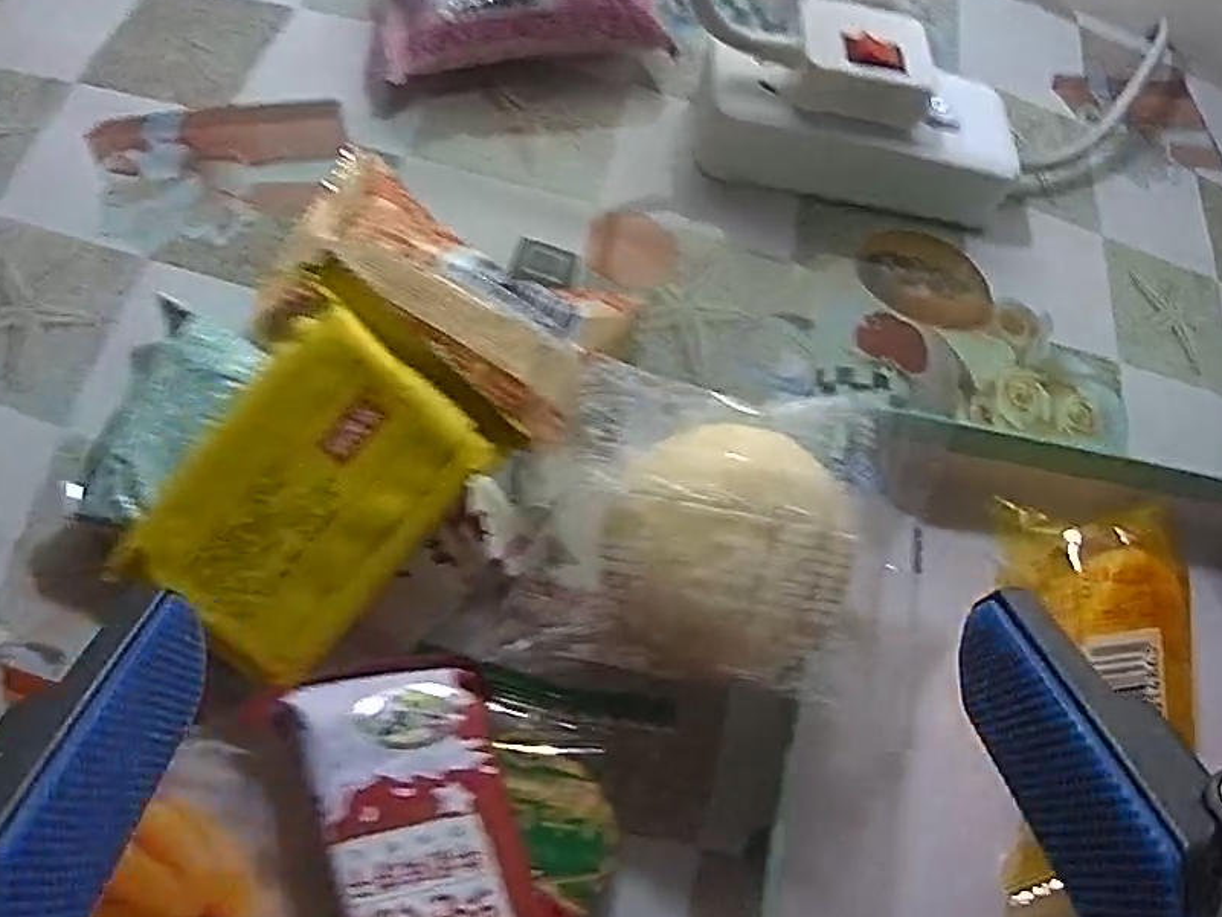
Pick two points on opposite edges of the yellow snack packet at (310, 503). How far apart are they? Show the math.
Actual size ~ 4.9 cm
Edge pixels: (217, 424), (392, 573)
Size in the image = sqrt((392 - 217)**2 + (573 - 424)**2) = 230 px
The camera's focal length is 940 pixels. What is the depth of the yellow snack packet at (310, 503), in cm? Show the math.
Depth = focal length * actual size / size in the image = 940 * 4.9 / 230 = 20.0 cm
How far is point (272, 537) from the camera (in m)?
0.188
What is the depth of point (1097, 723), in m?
0.078
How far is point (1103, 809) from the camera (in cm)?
7.1
